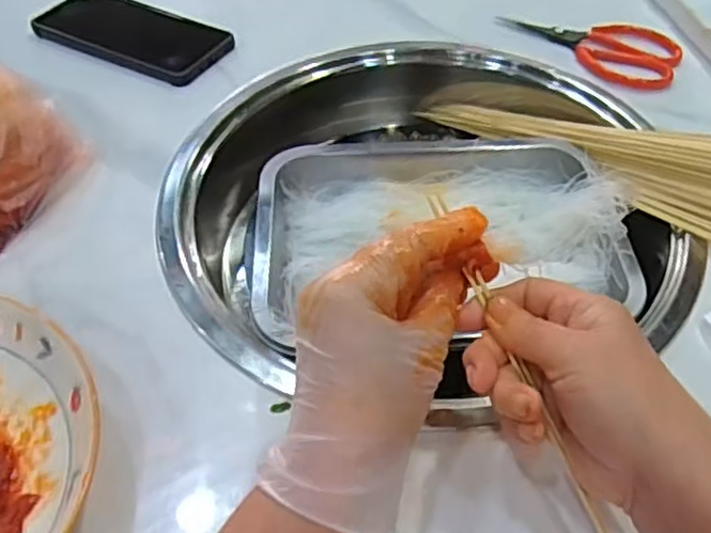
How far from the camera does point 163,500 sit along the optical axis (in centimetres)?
38.5

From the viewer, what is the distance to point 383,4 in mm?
703

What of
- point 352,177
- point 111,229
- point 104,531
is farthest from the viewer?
point 352,177

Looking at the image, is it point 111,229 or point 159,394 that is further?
point 111,229

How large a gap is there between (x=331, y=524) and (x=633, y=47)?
51.5 cm

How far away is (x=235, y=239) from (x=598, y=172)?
0.27 m

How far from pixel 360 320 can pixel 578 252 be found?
0.25 metres

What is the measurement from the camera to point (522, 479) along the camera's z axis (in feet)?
1.25

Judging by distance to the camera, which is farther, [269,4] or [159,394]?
[269,4]

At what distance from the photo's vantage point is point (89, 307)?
1.513 ft

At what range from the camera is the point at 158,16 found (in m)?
0.65

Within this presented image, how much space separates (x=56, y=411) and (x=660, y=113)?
504mm

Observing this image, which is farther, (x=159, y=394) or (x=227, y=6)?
(x=227, y=6)

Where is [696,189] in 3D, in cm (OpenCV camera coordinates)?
(24.4, -5.5, 48.7)

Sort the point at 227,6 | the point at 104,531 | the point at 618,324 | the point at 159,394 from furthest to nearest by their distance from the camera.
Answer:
1. the point at 227,6
2. the point at 159,394
3. the point at 104,531
4. the point at 618,324

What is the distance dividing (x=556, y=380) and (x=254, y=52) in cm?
43.9

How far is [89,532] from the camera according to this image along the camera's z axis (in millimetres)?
375

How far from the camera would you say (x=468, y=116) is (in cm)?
64.0

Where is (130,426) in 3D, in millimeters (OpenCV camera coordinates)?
(-119, 85, 406)

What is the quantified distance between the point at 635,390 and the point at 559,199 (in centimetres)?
24.7

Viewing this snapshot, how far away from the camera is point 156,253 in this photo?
497mm

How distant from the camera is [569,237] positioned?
0.51 meters

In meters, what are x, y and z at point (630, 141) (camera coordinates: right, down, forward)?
(0.215, -0.098, 0.539)
